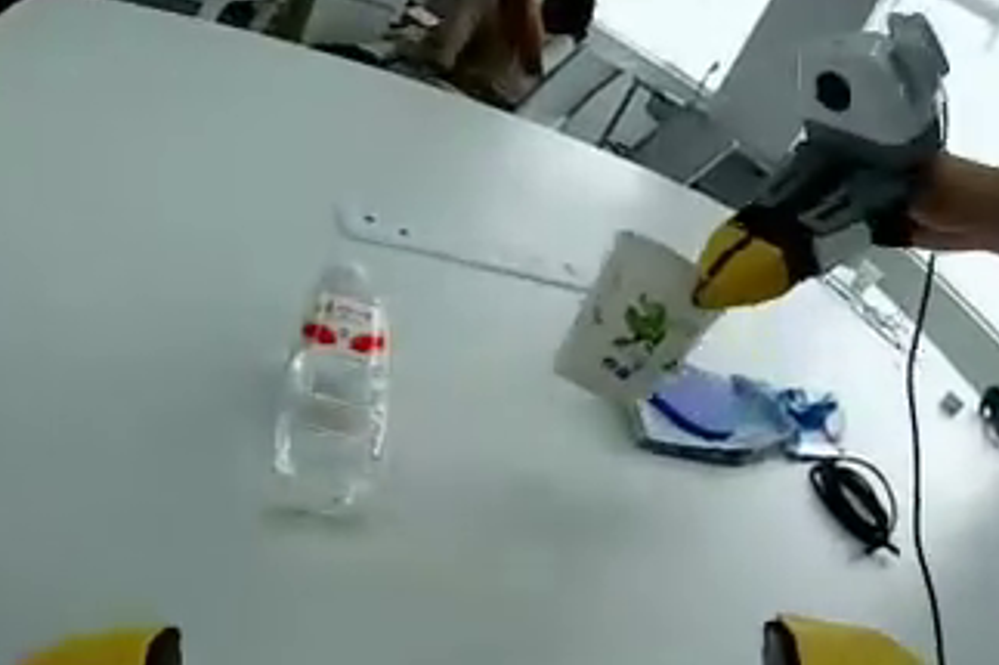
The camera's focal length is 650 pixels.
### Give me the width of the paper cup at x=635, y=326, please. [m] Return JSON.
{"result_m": 0.061}

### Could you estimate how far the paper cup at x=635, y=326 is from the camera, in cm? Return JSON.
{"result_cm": 32.5}

